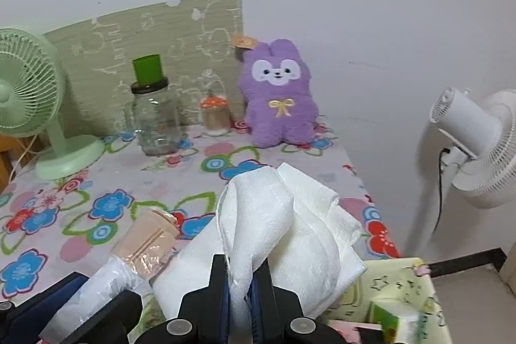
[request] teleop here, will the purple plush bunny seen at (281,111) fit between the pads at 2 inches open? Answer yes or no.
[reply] No.
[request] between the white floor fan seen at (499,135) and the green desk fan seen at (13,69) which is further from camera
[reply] The white floor fan.
